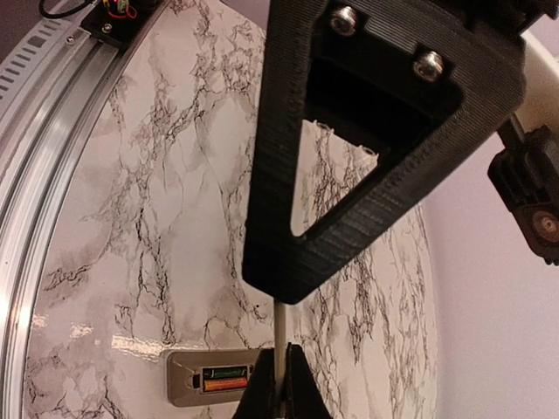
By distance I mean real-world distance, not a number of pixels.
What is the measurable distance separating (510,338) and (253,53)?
74.9 centimetres

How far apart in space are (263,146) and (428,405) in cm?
66.2

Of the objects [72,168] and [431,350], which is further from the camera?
[431,350]

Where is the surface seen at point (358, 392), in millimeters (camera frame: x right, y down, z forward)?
(120, 258, 355)

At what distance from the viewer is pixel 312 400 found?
0.062 metres

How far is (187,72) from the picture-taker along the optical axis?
345 millimetres

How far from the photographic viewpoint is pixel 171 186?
0.284 metres

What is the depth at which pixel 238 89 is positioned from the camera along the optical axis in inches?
15.57

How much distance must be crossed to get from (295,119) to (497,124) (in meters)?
0.047

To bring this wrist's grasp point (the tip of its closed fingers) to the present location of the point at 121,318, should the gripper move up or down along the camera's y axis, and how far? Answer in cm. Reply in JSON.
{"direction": "down", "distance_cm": 3.9}

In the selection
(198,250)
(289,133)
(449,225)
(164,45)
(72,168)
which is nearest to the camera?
(289,133)

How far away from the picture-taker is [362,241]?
0.066 meters

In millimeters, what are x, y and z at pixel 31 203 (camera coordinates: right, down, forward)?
(-195, -3, 190)

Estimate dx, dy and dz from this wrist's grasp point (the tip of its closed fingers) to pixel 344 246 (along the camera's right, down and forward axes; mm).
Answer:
(14, -42, -28)

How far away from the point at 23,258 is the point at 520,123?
0.298 metres

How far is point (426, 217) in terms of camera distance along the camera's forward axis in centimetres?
71.3

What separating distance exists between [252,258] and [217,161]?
0.908 ft

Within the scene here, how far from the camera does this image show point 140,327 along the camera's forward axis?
22.0 cm

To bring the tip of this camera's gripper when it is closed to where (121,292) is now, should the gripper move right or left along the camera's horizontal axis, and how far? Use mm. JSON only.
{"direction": "left", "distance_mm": 127}

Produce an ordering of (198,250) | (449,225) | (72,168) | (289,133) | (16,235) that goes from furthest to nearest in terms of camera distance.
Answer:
1. (449,225)
2. (198,250)
3. (72,168)
4. (16,235)
5. (289,133)

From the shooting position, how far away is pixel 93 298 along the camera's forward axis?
20.3 centimetres

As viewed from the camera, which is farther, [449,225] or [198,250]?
[449,225]

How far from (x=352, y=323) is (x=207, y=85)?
0.374m

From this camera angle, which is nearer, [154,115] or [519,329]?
[154,115]

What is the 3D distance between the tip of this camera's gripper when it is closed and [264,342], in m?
0.217

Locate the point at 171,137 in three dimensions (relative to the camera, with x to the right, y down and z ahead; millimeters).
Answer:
(-107, -74, 301)

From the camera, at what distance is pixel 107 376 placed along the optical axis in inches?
7.35
